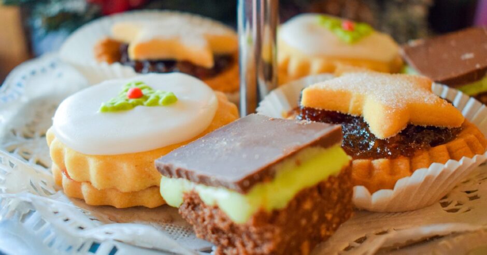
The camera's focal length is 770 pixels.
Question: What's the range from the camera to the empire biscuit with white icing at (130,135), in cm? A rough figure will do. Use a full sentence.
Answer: The empire biscuit with white icing at (130,135) lies at roughly 25 centimetres from the camera.

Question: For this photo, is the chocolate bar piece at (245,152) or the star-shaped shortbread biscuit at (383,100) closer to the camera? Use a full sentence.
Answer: For the chocolate bar piece at (245,152) versus the star-shaped shortbread biscuit at (383,100), closer to the camera is the chocolate bar piece.

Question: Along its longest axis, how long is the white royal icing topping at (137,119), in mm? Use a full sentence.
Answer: Measured along its longest side, the white royal icing topping at (137,119) is about 55 millimetres.

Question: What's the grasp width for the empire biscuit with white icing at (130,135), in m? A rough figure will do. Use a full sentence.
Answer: The real-world width of the empire biscuit with white icing at (130,135) is close to 0.06 metres.

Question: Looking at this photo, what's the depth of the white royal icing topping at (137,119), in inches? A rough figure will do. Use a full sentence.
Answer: The z-distance from the camera to the white royal icing topping at (137,119) is 10 inches.

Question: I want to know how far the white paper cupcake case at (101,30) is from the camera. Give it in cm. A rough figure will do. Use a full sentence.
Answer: The white paper cupcake case at (101,30) has a depth from the camera of 39 centimetres.

